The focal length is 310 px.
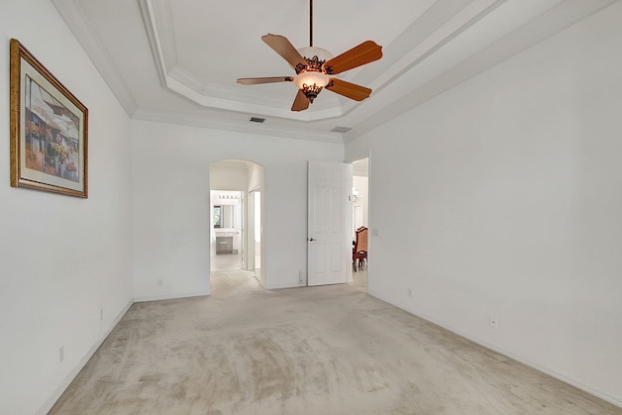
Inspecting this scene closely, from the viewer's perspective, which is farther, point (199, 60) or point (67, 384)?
point (199, 60)

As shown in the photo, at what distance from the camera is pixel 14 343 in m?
1.70

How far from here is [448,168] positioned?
146 inches

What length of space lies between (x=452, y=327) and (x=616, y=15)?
3143mm

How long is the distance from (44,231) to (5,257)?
438mm

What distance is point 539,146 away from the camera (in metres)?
2.71

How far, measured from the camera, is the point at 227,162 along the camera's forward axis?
7.24m

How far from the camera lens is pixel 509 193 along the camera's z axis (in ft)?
9.73

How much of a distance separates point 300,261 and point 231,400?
3.57 meters

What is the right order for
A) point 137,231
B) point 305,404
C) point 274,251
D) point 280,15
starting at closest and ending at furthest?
point 305,404 → point 280,15 → point 137,231 → point 274,251

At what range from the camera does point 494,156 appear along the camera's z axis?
123 inches

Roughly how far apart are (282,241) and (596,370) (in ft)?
14.2

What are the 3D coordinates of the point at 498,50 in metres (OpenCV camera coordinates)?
(1.76, -1.48, 2.87)

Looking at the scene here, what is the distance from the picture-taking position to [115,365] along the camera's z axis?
274 cm

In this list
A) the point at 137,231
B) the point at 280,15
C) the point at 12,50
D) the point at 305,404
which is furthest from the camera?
the point at 137,231

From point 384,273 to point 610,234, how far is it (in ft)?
9.66

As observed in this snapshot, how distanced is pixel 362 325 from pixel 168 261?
10.3 ft

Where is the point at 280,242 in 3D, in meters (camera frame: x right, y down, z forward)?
(-0.56, 0.64, 5.63)

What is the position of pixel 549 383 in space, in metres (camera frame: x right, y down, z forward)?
(1.91, 1.41, 2.46)

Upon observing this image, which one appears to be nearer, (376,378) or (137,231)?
(376,378)

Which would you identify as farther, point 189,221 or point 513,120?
point 189,221

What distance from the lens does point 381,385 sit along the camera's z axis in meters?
2.44

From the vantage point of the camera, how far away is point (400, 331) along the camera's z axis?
358 centimetres
